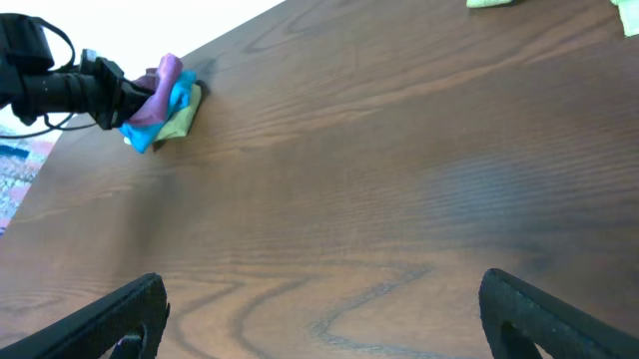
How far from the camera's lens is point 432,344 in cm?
23.1

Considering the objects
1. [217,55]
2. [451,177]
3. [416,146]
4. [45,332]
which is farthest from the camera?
[217,55]

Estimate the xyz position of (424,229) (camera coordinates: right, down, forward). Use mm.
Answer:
(91, 44, 273)

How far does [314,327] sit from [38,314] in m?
0.519

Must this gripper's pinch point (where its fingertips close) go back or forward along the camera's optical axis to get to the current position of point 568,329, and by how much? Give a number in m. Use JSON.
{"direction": "back", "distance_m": 0.032}

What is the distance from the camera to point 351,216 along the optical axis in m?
0.315

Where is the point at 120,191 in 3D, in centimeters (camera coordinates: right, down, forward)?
(-35.2, 2.5, 57.7)

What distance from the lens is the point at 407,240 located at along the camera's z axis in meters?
0.276

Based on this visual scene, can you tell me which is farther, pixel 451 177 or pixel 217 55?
pixel 217 55

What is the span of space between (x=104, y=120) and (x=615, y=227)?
616 mm

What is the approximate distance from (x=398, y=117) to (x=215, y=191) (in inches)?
10.18

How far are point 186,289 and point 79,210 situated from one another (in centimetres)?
40.1

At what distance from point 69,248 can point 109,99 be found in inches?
11.47

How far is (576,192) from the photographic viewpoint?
230mm

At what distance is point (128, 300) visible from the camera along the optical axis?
78 mm

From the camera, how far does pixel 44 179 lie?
2.683 ft

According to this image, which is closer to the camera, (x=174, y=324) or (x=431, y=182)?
(x=431, y=182)

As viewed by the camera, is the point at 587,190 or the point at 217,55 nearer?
the point at 587,190

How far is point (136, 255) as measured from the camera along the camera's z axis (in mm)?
463

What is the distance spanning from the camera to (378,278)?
0.896 ft

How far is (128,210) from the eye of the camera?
1.750 feet

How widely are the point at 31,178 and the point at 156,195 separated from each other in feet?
2.813

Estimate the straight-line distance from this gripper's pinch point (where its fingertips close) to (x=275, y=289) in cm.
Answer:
24.1

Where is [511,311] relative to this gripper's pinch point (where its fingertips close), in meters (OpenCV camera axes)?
(0.049, -0.001, -0.015)

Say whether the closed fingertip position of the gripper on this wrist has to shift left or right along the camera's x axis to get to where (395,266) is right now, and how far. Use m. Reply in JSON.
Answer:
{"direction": "right", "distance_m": 0.067}

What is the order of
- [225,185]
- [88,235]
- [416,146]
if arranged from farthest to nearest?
[88,235] > [225,185] > [416,146]

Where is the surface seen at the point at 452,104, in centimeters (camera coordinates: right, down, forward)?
(13.4, -7.3, 31.7)
